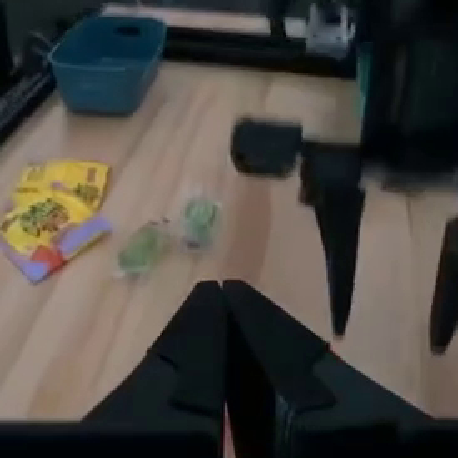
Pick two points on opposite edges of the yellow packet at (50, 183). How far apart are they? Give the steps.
Real size ≈ 7.7 cm
Edge pixels: (20, 181), (106, 187)
Apparent size = sqrt((106 - 20)^2 + (187 - 181)^2) = 86 px
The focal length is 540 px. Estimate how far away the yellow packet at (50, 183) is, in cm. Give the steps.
Depth = focal length * real size / apparent size = 540 * 7.7 / 86 = 48.3 cm
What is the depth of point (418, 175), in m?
0.256
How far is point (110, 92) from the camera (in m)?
0.567
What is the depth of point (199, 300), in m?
0.096
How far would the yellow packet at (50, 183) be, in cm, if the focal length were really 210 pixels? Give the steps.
Depth = focal length * real size / apparent size = 210 * 7.7 / 86 = 18.8 cm
